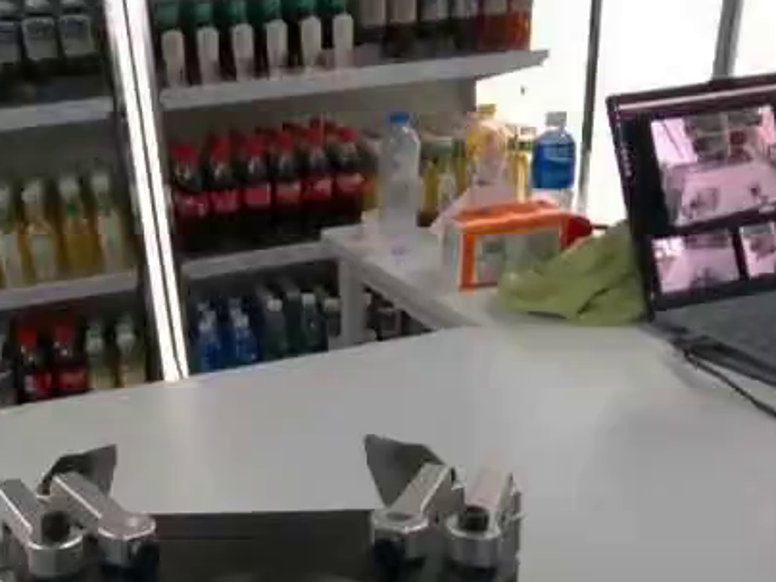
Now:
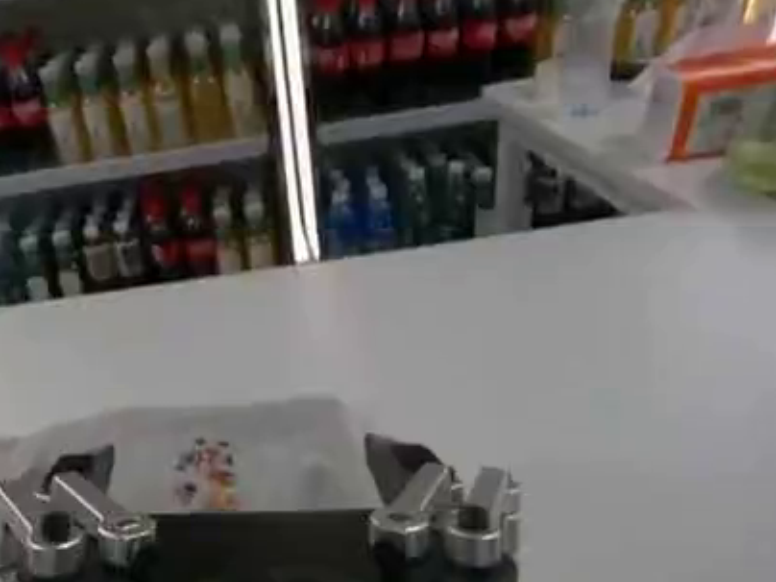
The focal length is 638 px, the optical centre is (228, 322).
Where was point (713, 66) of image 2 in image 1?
[482, 216]
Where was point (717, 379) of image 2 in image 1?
[490, 456]
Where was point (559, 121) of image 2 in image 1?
[383, 259]
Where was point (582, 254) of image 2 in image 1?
[394, 364]
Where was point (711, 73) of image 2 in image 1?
[481, 222]
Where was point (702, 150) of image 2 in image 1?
[482, 281]
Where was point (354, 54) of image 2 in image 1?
[213, 201]
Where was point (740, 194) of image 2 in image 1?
[512, 315]
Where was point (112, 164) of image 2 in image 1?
out of view
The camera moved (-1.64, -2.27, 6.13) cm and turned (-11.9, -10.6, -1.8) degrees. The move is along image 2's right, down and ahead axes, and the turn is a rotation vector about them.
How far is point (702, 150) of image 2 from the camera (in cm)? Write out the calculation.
In image 1: (482, 281)
Lens distortion: small
Corrected for the turn = (482, 281) rotated by (11.9, 10.6, 1.8) degrees = (648, 144)
Disparity in x = 648 - 702 = -54 px
Pixels from centre = 648 - 228 = 420 px
Depth = (focal length · move right - pixels from centre · move ahead) / disparity = (638 · (-1.64) - 420 · 6.13) / (-54) = (-1046.32 - 2574.6) / (-54) = -3620.92 / (-54) = 67.1 cm
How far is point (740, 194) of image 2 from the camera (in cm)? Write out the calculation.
In image 1: (512, 315)
Lens distortion: too large to triangulate
Depth by eye ≈ 59.1 cm
